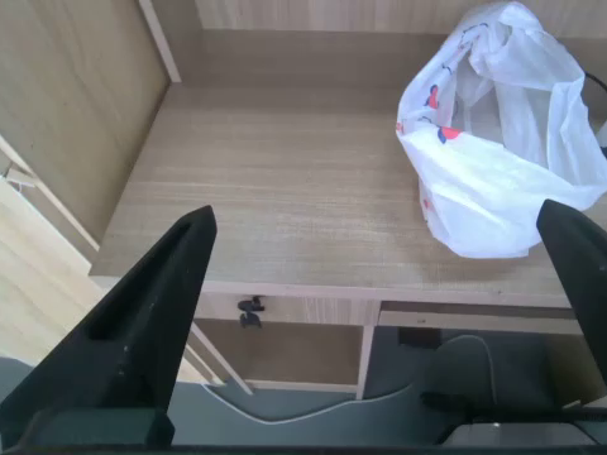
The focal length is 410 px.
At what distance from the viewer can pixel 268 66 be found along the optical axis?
2.180 feet

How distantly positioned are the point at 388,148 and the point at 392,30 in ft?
0.88

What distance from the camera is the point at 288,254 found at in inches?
18.34

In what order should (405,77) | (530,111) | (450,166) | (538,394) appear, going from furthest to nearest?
1. (538,394)
2. (405,77)
3. (530,111)
4. (450,166)

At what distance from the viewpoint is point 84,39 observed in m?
0.48

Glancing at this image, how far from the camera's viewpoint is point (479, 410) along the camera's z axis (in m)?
1.00

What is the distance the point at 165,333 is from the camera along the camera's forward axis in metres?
0.10

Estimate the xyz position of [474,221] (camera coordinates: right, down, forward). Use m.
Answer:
(0.165, -0.005, 0.397)

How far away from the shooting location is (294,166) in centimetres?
54.0

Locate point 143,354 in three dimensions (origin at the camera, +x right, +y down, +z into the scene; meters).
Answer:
(-0.032, 0.026, 0.087)

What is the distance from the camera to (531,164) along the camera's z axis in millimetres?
367

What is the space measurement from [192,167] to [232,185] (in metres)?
0.06

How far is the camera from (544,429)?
3.161 feet

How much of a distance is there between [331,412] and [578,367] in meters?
0.59

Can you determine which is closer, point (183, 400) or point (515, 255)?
point (515, 255)

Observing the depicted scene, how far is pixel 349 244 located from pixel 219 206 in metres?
0.16

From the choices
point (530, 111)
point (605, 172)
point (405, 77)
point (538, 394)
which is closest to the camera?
point (605, 172)

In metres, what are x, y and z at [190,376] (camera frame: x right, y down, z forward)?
(-0.261, 0.346, 0.991)

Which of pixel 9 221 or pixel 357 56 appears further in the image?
pixel 357 56

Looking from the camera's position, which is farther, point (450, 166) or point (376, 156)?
point (376, 156)

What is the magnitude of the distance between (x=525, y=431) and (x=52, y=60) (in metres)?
1.15

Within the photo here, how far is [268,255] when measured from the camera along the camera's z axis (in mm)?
466

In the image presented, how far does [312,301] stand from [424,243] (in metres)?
0.15
